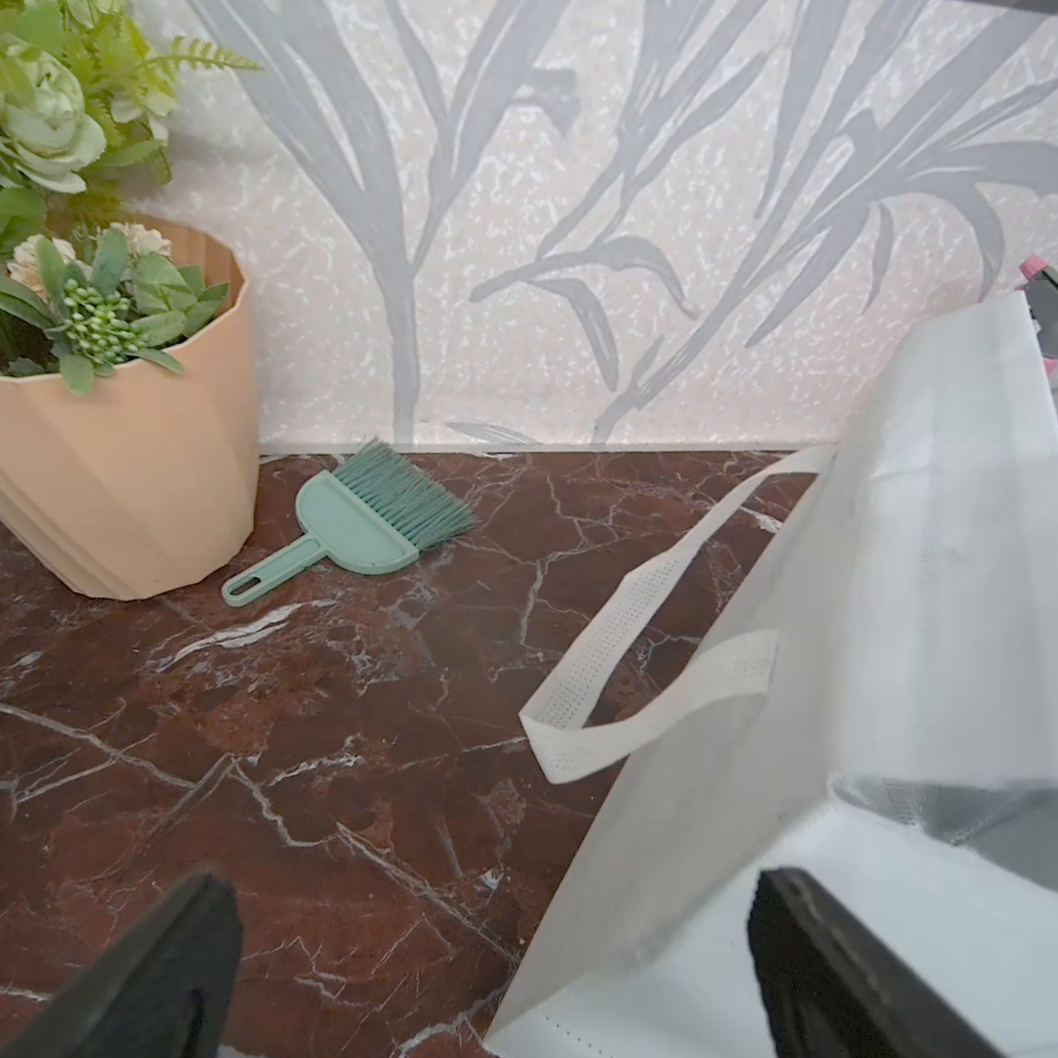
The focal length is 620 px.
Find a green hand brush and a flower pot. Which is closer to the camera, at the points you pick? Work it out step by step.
Green hand brush: at (376, 510), depth ≈ 51.6 cm
Flower pot: at (117, 475), depth ≈ 35.0 cm
Depths: 35.0 < 51.6
Closer: flower pot
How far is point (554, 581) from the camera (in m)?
0.499
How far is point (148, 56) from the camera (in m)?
0.326
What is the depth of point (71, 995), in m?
0.070
